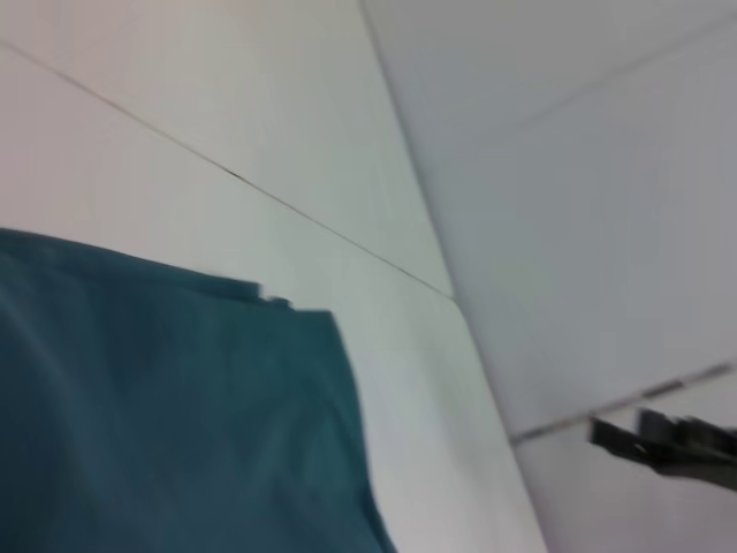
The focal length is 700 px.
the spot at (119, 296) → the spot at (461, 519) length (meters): 0.385
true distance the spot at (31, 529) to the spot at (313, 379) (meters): 0.239
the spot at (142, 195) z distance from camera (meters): 0.390
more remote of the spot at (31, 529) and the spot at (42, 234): spot at (42, 234)
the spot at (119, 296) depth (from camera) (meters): 0.335
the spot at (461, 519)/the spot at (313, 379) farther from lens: spot at (461, 519)
